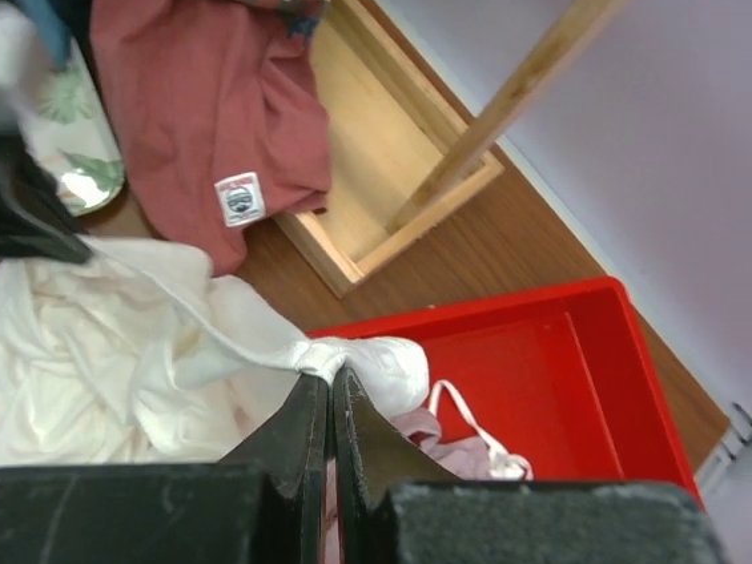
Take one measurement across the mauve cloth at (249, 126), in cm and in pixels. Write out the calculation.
Physical size: about 19.5 cm
Endpoints: (115, 131), (327, 124)
Apparent size = sqrt((327 - 115)^2 + (131 - 124)^2) = 212 px
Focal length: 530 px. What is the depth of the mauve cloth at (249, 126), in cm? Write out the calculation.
Distance from the camera = focal length * physical size / apparent size = 530 * 19.5 / 212 = 48.8 cm
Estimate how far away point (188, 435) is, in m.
0.338
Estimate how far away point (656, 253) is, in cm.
63.0
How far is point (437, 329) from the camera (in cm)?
52.7
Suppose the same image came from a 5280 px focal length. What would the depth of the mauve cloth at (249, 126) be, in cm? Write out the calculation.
Distance from the camera = focal length * physical size / apparent size = 5280 * 19.5 / 212 = 485.7 cm
